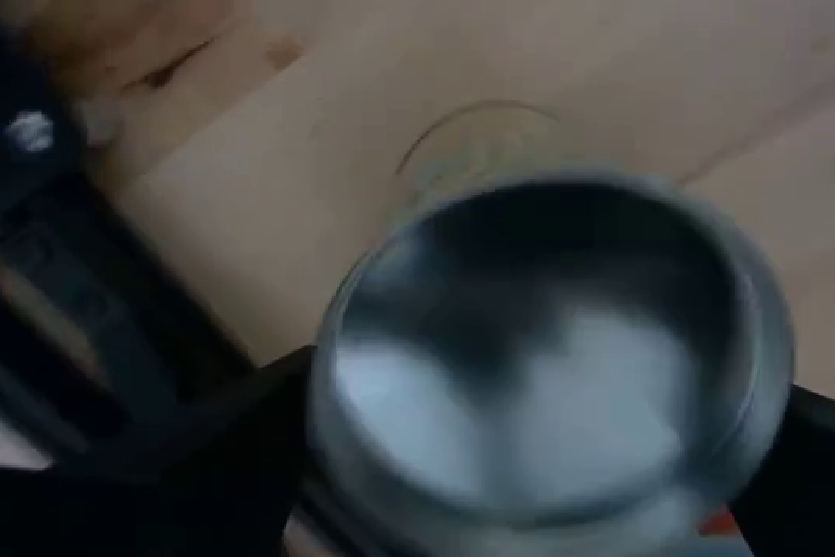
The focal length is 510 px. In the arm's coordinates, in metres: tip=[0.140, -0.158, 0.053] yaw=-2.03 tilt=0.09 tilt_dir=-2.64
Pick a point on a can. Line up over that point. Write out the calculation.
Can: pixel (548, 351)
Spot straight below the gripper: (510, 374)
Gap right in the image: about 0.004 m
Gap up in the image: about 0.015 m
Image right, in the arm's axes = (cos(yaw), sin(yaw)) = (cos(-2.03), sin(-2.03)) = (-0.443, -0.896)
Image up, in the arm's axes = (-sin(yaw), cos(yaw)) = (0.896, -0.443)
Move = gap right * image right + gap up * image up = 0.004 * (-0.443, -0.896) + 0.015 * (0.896, -0.443) = (0.012, -0.010) m
Target = tip + move = (0.140, -0.158) + (0.012, -0.010) = (0.152, -0.168) m
Distance to move = sqrt(0.012^2 + (-0.010)^2) = 0.016 m
Already lined up (within 0.02 m)? 0.016 < 0.02, so yes
